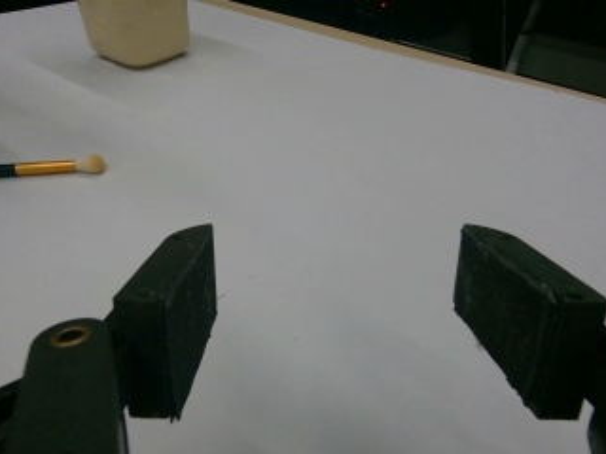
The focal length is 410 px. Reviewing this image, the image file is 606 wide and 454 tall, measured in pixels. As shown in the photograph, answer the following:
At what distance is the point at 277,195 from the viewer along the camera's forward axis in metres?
0.259

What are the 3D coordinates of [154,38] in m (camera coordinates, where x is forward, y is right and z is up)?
(0.390, -0.142, 0.180)

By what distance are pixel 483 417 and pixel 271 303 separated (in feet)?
0.327

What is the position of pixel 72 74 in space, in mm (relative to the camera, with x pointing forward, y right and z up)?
(386, -218, 144)

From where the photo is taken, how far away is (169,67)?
1.345 ft

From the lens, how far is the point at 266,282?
20.5cm

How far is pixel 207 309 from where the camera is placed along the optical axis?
3.64 inches

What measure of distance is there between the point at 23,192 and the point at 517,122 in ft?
1.238

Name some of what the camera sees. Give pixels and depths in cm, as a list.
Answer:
- cup [135, 29]: 37.3 cm
- brush [16, 171]: 25.6 cm

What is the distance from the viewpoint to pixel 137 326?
68 millimetres

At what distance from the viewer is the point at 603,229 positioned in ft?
0.816

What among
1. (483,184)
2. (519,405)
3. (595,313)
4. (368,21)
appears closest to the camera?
(595,313)

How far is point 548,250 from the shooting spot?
23.3cm

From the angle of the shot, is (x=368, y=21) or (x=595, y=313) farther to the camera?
(x=368, y=21)

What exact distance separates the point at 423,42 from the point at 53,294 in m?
2.234

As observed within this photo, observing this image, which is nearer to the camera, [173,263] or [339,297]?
[173,263]

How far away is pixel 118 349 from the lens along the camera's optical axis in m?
0.069

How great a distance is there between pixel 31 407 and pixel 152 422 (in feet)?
0.371
